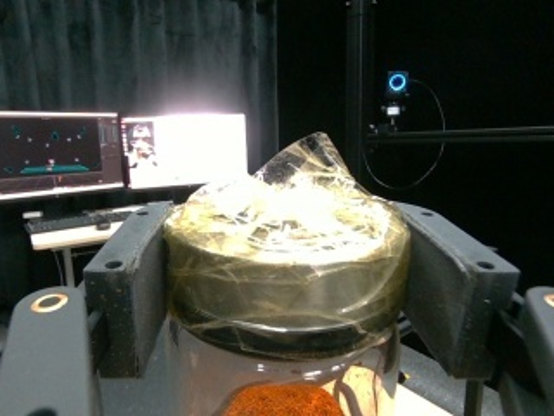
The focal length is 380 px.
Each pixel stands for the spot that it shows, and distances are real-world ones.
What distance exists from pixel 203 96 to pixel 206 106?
5.5cm

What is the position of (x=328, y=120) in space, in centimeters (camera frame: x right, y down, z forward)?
(21.0, -36.7, 160.5)

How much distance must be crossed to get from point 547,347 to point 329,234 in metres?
0.04

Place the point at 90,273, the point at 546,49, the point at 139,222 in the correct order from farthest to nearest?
1. the point at 546,49
2. the point at 139,222
3. the point at 90,273

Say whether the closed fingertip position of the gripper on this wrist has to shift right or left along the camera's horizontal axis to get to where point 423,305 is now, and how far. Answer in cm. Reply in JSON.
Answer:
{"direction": "right", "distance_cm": 3.4}

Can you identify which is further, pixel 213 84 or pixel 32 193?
pixel 213 84

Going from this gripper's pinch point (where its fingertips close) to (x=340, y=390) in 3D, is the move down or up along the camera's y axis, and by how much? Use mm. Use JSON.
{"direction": "down", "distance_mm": 30}

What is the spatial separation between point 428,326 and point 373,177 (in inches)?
56.71

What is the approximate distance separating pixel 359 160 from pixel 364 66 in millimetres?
341

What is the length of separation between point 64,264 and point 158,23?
3.925 ft

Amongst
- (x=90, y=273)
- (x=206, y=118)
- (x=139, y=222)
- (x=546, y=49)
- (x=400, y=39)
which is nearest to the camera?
(x=90, y=273)

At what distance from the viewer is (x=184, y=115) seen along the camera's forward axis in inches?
67.87

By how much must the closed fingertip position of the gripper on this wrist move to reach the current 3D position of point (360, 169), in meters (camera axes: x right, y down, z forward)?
(0.314, -0.155, 1.343)

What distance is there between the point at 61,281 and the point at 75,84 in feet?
2.84

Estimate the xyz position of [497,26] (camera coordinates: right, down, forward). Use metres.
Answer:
(0.646, -0.534, 1.165)

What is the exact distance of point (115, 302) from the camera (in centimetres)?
6.9

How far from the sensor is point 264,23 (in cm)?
204.3

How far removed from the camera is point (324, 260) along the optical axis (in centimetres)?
7.2

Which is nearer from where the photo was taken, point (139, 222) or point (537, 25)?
point (139, 222)

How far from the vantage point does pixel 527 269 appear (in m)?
1.10

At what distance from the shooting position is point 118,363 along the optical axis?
7.2 cm

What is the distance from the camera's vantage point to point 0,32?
1.46 metres

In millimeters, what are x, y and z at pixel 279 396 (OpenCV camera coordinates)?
(0, 38, 76)

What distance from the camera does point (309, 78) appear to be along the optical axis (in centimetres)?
167.2

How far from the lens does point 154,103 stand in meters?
1.79

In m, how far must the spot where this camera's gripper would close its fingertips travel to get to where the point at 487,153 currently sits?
1.22

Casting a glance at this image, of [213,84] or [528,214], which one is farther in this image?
[213,84]
